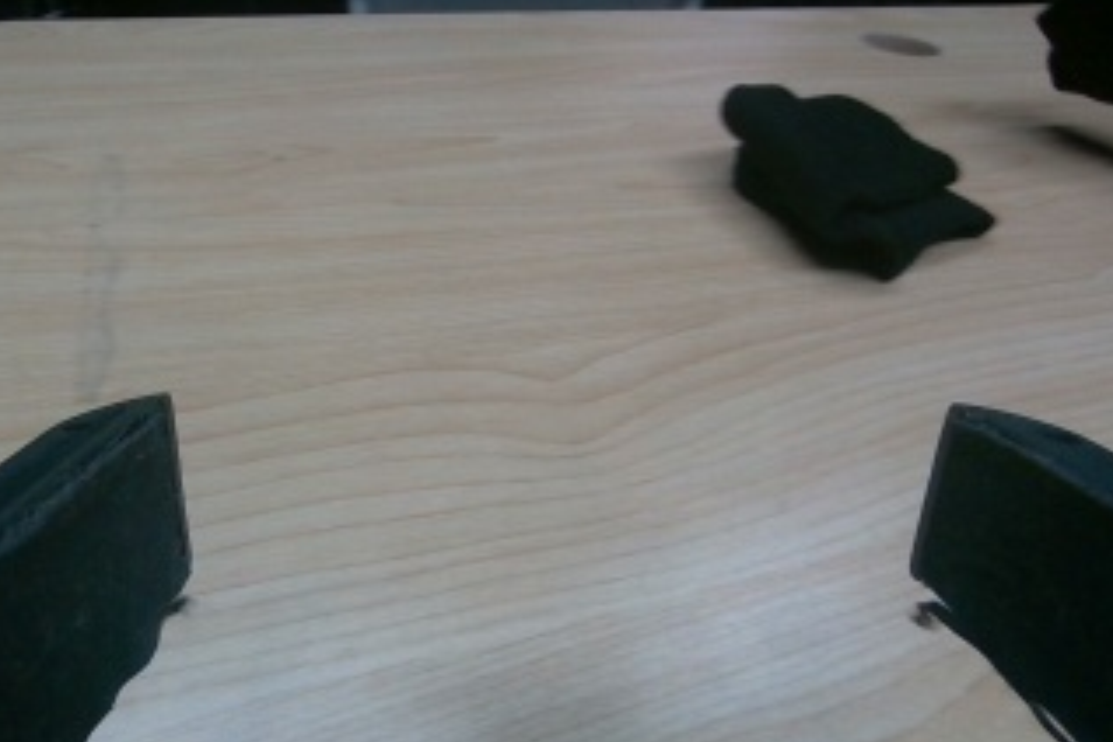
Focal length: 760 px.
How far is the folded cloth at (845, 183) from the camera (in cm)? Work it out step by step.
Physical size ≈ 9.4 cm
Edge pixels: (724, 102), (936, 244)
Apparent size = √((936 − 724)² + (244 − 102)²) = 255 px
Depth = focal length × physical size / apparent size = 760 × 9.4 / 255 = 28.0 cm
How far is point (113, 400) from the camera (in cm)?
19.4
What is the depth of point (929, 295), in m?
0.256
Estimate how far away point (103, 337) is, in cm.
21.2
